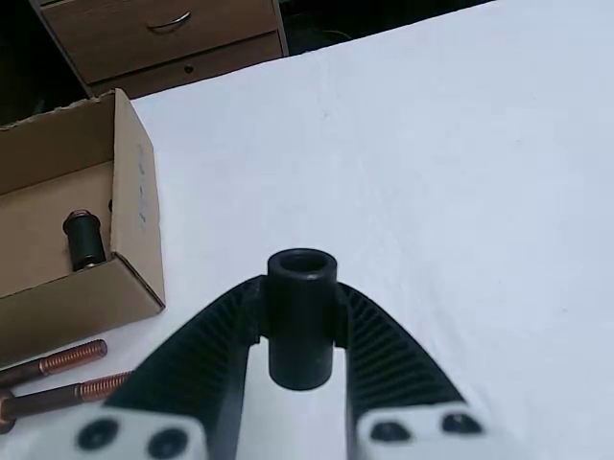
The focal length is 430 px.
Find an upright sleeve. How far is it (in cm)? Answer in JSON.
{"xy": [302, 321], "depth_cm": 11.8}
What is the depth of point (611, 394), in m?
0.166
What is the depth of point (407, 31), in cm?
34.4
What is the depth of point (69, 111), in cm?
27.7
